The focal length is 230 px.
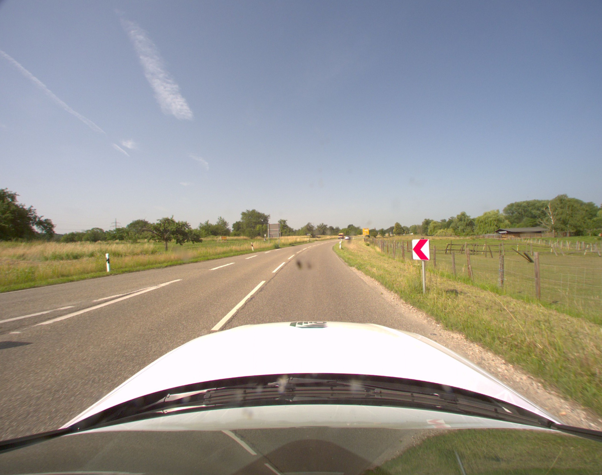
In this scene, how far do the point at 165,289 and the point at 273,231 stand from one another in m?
32.4

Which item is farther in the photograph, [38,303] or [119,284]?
[119,284]

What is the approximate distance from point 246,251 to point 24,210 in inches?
1251

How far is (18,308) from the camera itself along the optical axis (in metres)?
5.34

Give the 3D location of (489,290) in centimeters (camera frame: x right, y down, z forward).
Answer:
(636, 185, 778)

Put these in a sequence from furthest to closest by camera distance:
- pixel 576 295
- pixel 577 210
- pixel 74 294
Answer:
pixel 577 210 > pixel 576 295 > pixel 74 294

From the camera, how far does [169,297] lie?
5.87 meters

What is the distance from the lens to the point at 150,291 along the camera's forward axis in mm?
6591

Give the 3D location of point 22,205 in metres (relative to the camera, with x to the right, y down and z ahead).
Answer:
(-40.06, -4.34, 31.92)

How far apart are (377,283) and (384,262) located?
7835 millimetres

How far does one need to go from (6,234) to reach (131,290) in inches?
1598

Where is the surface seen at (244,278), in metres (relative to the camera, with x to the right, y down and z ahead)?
(-2.28, 1.58, 8.46)

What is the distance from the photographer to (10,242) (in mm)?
29237

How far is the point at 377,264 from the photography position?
12.6m

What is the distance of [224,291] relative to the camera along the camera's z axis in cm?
652

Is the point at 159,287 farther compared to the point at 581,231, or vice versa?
the point at 581,231

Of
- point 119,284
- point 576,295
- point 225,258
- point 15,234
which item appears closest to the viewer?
point 119,284

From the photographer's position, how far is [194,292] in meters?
6.31

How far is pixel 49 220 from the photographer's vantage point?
104 ft

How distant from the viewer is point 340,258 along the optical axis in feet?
52.4

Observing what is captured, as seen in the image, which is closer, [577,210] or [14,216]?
[14,216]

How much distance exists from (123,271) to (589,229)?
114 meters

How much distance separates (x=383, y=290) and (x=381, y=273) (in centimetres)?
203
